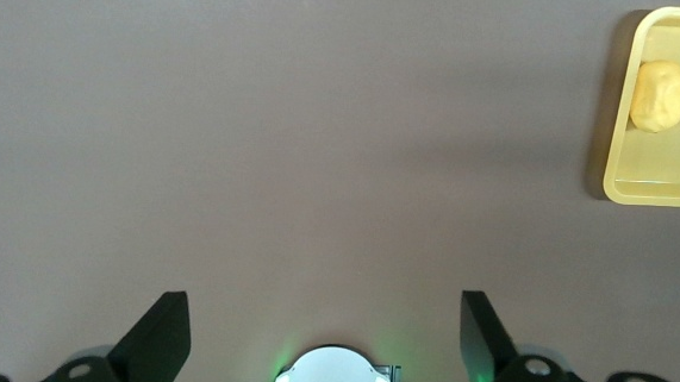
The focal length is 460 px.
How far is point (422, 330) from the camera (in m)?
0.72
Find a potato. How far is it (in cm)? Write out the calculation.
Pixel: (662, 88)
Endpoints: (652, 132), (668, 60)
Apparent size = sqrt((668 - 652)^2 + (132 - 60)^2) = 74 px
Real size ≈ 9.1 cm
Depth = focal length * real size / apparent size = 460 * 9.1 / 74 = 56.6 cm
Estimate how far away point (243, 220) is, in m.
0.68
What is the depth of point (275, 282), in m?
0.70
